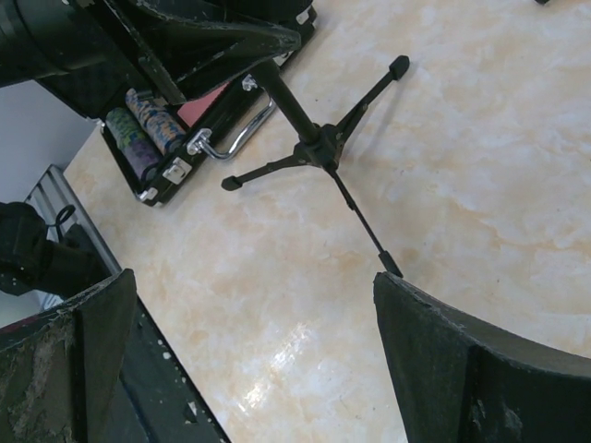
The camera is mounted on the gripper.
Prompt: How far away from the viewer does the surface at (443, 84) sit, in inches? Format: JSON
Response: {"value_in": 14.0}

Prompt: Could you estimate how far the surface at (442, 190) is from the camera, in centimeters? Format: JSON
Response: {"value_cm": 31.9}

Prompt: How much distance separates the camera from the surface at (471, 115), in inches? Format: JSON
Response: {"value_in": 13.0}

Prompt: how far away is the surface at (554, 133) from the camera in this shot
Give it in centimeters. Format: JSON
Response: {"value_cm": 29.5}

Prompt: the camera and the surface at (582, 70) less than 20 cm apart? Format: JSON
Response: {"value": false}

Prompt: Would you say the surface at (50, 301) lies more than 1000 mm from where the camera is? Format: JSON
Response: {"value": false}

